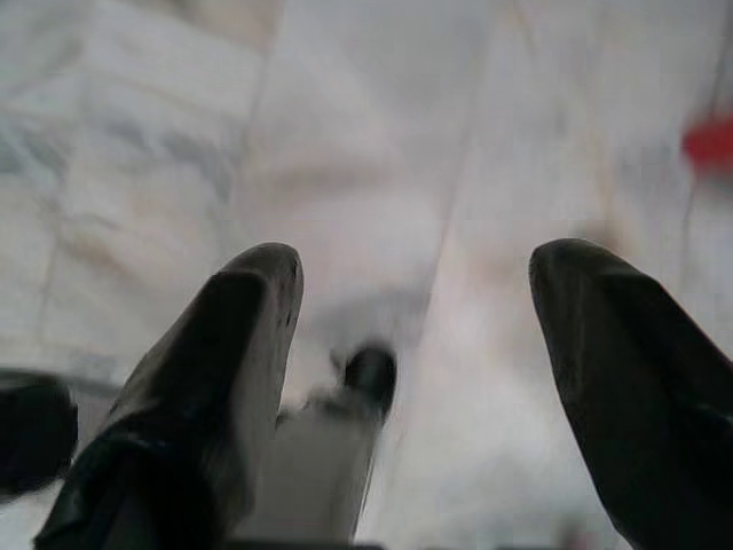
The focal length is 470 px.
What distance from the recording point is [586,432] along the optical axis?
0.248 feet

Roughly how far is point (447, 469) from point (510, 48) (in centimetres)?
61.2

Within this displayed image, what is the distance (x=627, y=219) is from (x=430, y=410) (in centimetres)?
38.9

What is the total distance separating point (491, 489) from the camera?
646 mm

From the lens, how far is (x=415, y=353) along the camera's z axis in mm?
666

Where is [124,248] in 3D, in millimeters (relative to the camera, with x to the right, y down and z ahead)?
(-379, -35, 720)

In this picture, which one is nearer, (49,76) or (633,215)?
(633,215)

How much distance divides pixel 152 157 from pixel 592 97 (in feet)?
2.184

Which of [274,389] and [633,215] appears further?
[633,215]

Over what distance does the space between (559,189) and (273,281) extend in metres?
0.665

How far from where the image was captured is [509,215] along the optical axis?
668 millimetres

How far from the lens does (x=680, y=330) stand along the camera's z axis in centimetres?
6.4

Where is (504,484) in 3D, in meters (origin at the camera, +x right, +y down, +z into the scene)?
(0.189, 0.296, 0.645)

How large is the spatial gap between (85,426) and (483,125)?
603mm

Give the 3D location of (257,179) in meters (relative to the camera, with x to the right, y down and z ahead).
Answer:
(-0.167, -0.138, 0.701)

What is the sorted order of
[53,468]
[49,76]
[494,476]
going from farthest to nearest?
[49,76], [494,476], [53,468]

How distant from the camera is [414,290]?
2.203 feet

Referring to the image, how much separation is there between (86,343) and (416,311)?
514mm

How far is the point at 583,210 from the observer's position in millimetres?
661

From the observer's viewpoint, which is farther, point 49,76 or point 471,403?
point 49,76

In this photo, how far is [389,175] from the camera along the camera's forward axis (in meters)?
0.684

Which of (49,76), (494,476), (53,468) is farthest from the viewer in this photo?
(49,76)

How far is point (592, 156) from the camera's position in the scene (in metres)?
0.663
